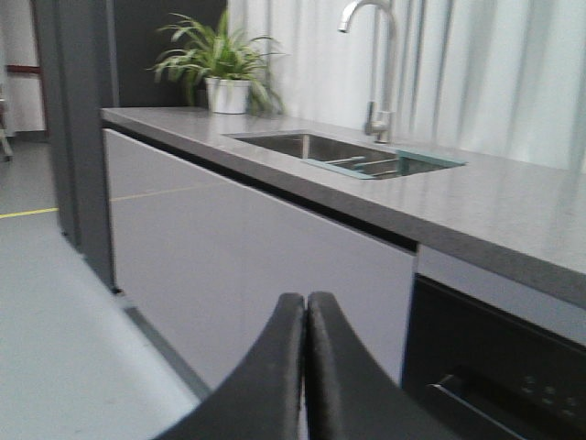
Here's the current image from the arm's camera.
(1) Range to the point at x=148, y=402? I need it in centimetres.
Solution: ~143.3 cm.
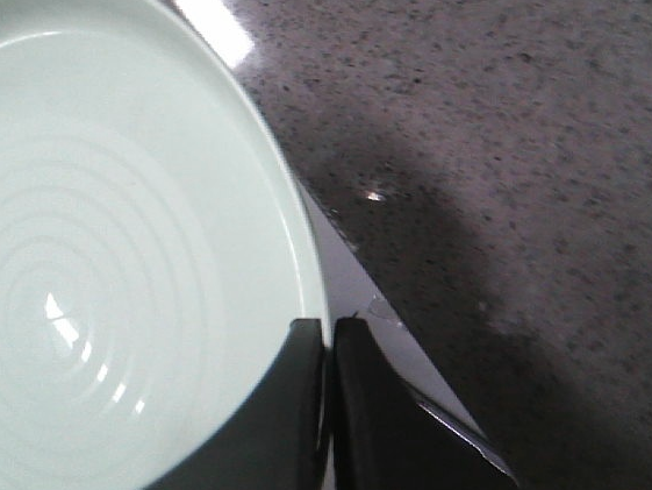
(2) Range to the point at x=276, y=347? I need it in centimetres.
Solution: ~13.1 cm.
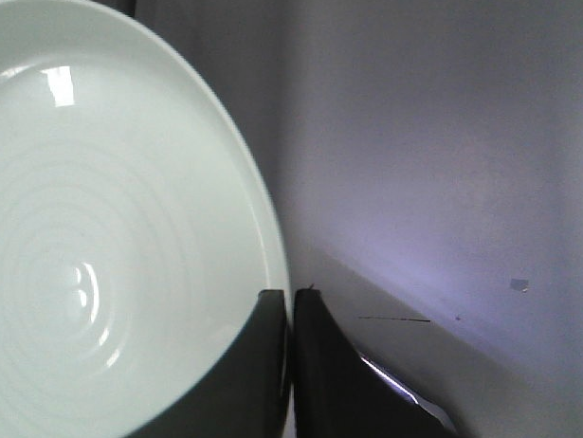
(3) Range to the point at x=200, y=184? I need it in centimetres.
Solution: ~13.9 cm.
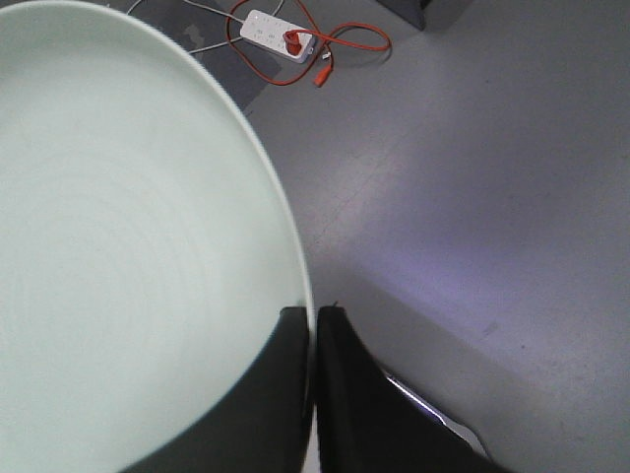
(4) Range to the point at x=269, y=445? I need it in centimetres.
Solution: ~6.3 cm.
